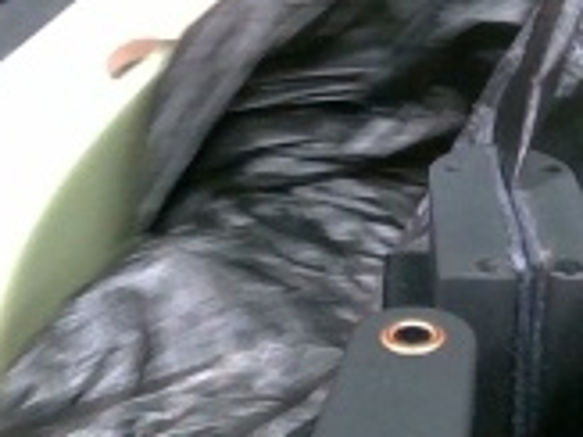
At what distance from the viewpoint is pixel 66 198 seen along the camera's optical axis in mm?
190

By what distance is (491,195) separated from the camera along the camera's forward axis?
10.1 cm

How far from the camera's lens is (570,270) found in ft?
0.262

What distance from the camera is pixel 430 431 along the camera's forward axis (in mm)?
61

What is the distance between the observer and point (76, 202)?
192 millimetres

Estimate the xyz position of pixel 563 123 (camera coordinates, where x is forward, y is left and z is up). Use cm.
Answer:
(13.4, -4.9, 1.7)

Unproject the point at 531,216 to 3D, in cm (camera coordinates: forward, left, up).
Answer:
(9.1, -2.9, 0.0)

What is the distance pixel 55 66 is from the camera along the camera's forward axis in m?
0.537

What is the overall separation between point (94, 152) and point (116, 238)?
0.022 m

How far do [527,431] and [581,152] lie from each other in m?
0.068

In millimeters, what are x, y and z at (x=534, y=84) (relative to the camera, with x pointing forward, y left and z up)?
(130, -43, 23)

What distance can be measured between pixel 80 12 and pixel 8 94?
89mm

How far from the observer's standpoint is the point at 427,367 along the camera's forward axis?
0.223ft

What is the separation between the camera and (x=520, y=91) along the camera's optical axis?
130 mm

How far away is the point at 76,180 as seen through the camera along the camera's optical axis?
192mm
